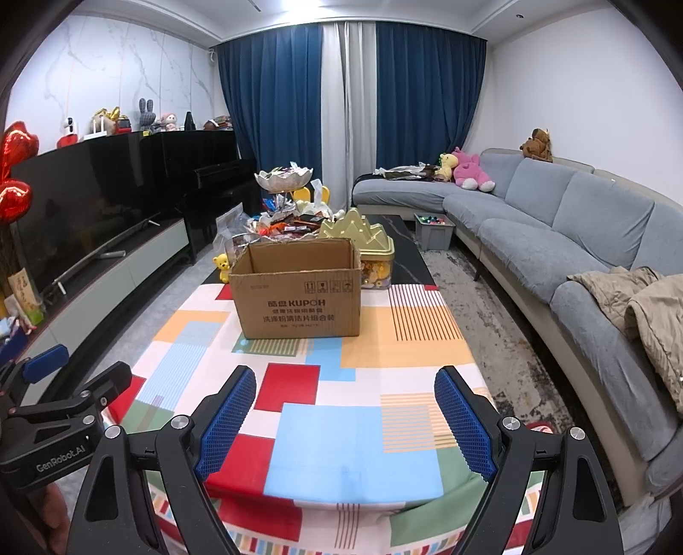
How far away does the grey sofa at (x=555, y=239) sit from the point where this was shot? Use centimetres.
100.5 centimetres
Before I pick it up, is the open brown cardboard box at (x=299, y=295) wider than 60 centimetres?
no
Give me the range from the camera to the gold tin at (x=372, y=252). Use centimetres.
61.3 centimetres
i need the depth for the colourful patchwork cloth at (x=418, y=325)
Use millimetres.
541 millimetres
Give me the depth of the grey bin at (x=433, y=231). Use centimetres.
180.5 centimetres
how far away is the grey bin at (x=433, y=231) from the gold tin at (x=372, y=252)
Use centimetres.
137.4 centimetres
